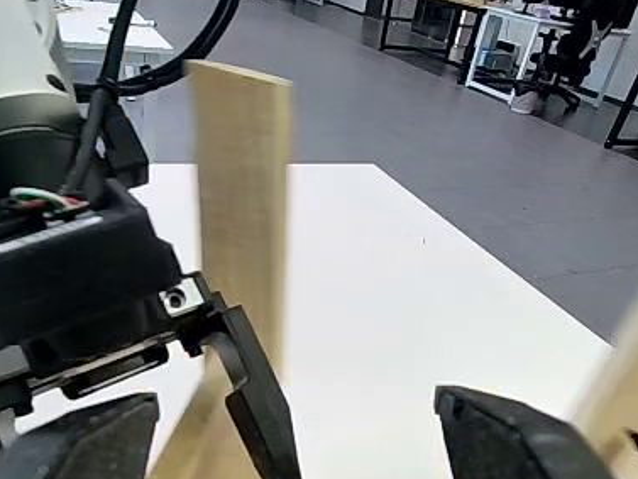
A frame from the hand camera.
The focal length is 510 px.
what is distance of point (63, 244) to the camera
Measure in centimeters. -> 13.3 centimeters
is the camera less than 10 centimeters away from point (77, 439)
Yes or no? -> Yes
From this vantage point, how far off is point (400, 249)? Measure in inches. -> 25.1 inches
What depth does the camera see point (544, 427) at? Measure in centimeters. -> 7.0 centimeters
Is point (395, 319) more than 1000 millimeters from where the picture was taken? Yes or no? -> No
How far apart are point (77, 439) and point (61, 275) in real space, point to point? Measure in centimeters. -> 7.7 centimeters
